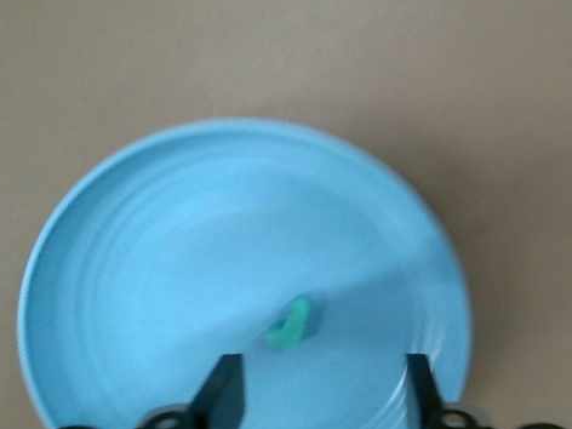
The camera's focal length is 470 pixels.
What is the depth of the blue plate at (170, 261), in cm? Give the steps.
Physical span ≈ 19.3 cm
Edges: (40, 235), (466, 368)
Span in pixels = √((466 − 40)² + (368 − 235)²) = 446 px
Depth = focal length × physical span ÷ span in pixels = 470 × 19.3 ÷ 446 = 20.3 cm
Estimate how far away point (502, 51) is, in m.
0.21
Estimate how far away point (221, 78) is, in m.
0.21
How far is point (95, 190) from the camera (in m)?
0.20
